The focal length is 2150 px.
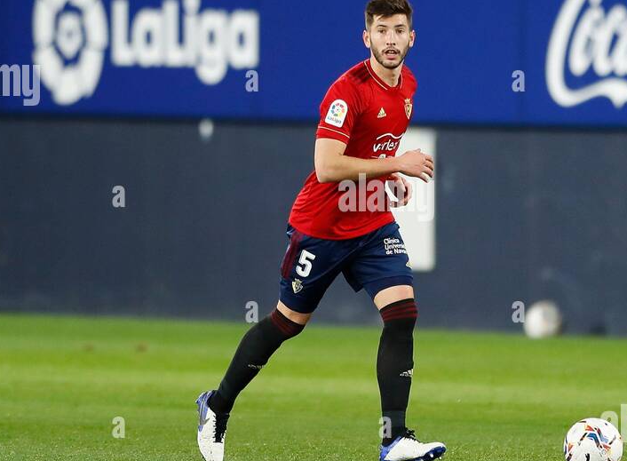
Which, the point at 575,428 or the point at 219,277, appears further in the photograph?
the point at 219,277

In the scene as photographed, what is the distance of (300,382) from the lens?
52.2 ft

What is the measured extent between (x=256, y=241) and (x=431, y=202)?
1937mm

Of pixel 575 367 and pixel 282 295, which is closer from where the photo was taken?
pixel 282 295

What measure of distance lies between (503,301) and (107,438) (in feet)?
32.4

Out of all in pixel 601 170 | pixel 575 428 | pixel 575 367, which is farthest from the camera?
pixel 601 170

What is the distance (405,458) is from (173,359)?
753 cm

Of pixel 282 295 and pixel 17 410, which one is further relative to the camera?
pixel 17 410

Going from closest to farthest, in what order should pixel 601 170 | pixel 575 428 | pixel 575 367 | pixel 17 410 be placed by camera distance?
1. pixel 575 428
2. pixel 17 410
3. pixel 575 367
4. pixel 601 170

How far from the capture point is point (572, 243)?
69.4 feet

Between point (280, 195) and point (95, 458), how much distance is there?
11295 millimetres

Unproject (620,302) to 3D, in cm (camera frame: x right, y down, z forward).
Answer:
(302, 71, 2102)

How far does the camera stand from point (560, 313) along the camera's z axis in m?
21.2

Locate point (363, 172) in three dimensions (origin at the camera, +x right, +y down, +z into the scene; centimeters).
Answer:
(24, -27, 1018)

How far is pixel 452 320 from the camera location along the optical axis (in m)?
21.7

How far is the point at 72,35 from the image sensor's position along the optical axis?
2251 cm

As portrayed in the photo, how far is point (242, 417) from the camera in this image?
43.9 ft

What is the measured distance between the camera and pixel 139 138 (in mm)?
22563

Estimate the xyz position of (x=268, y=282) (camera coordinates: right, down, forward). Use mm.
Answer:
(-463, 532, 22183)

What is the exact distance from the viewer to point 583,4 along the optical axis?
2092 centimetres

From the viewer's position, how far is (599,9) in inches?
822

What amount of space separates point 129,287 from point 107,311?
1.14 ft

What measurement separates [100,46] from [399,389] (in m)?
12.6
